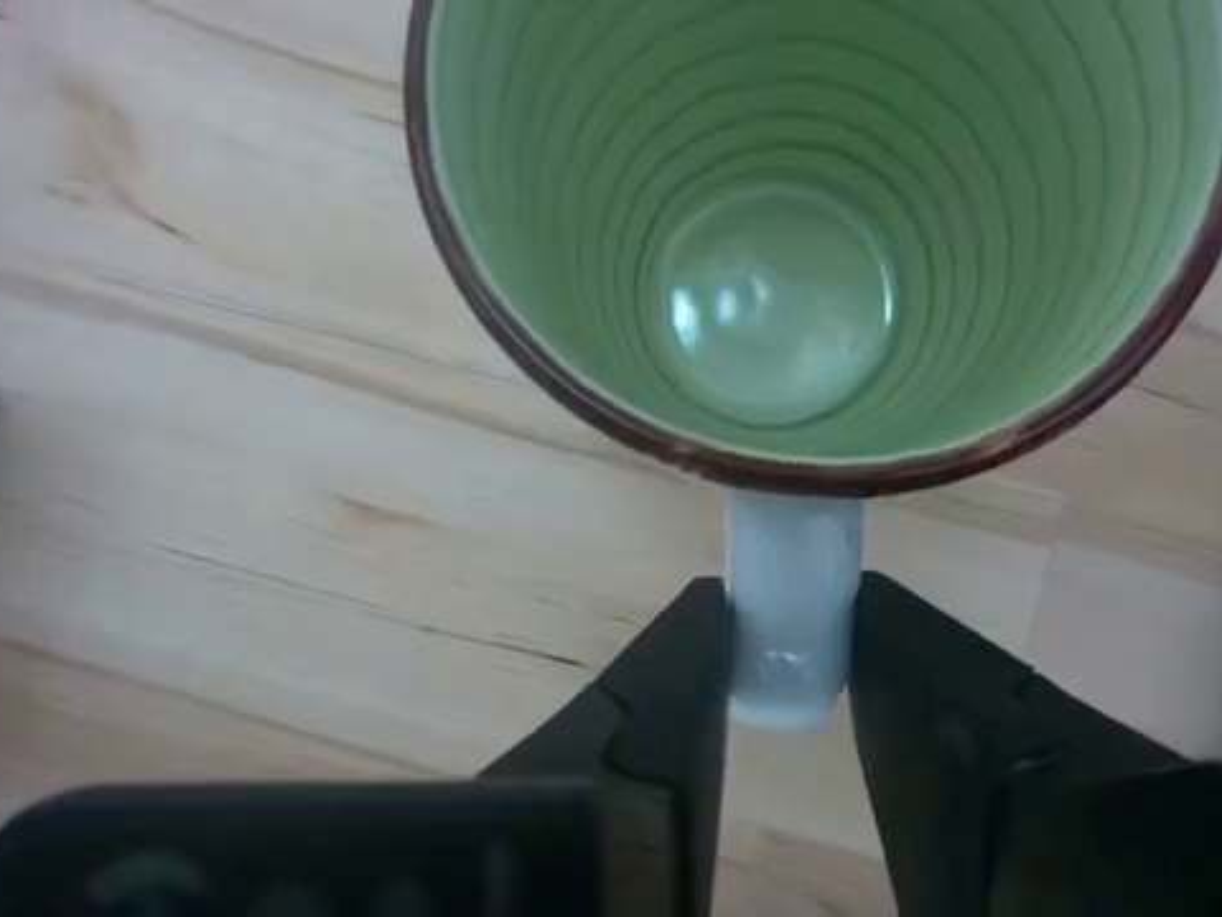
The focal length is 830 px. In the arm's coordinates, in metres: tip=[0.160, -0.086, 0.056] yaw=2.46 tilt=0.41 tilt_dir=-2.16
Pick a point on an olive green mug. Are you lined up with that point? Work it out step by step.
Olive green mug: pixel (823, 230)
Spot straight below the gripper: (777, 603)
Error right in the picture ≈ 0.011 m
Error up in the picture ≈ 0.063 m
Picture right, in the arm's axes = (cos(yaw), sin(yaw)) = (cos(2.46), sin(2.46)) = (-0.777, 0.630)
Picture up, in the arm's axes = (-sin(yaw), cos(yaw)) = (-0.630, -0.777)
Move = error right × picture right + error up × picture up = 0.011 × (-0.777, 0.630) + 0.063 × (-0.630, -0.777) = (-0.048, -0.042) m
New position = tip + move = (0.160, -0.086) + (-0.048, -0.042) = (0.112, -0.128) m
Distance to move = √((-0.048)² + (-0.042)²) = 0.064 m
Lined up (within 0.02 m)? 0.064 ≥ 0.02, so no
